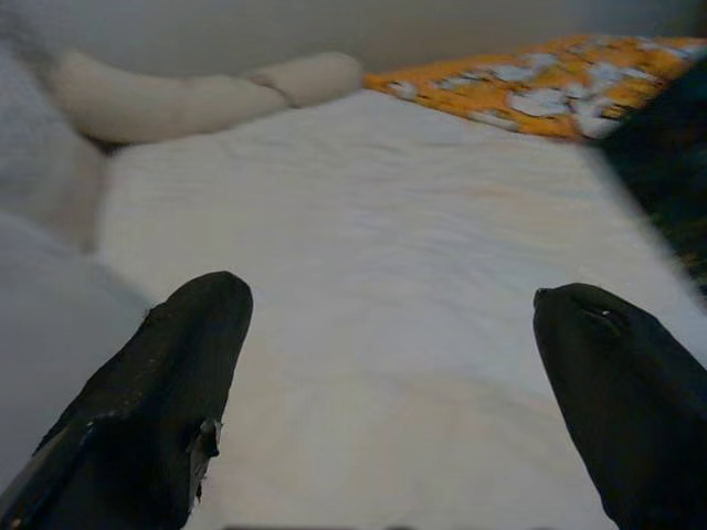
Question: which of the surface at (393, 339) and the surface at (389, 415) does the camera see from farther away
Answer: The surface at (393, 339).

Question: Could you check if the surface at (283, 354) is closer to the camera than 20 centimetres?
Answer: No.

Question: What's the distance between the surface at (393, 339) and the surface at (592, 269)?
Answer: About 23 centimetres.

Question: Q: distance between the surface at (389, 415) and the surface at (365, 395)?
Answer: About 3 centimetres.

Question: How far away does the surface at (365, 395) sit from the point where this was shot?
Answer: About 36 centimetres.

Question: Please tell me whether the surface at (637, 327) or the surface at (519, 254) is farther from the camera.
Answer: The surface at (519, 254).

